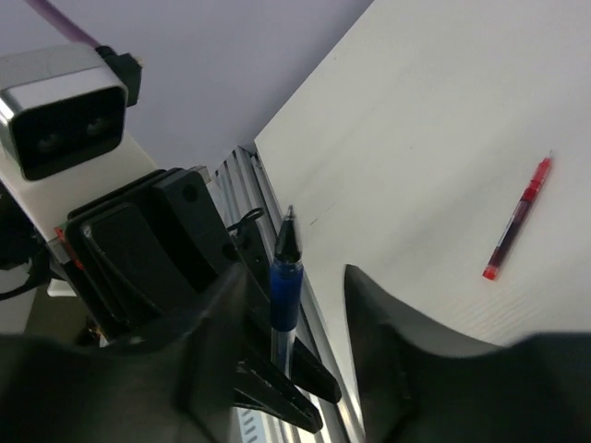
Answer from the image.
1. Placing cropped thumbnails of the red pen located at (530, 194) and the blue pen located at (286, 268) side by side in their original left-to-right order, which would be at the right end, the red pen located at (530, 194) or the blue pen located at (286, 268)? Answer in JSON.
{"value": "the red pen"}
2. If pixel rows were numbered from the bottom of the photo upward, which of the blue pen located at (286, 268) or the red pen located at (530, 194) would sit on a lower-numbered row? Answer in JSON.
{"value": "the blue pen"}
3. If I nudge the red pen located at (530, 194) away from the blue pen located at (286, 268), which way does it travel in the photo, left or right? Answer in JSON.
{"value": "right"}
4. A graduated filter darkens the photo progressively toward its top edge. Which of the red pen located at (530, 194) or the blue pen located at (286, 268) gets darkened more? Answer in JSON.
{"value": "the red pen"}
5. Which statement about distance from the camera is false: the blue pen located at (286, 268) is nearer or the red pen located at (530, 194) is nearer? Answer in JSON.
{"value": "the red pen is nearer"}
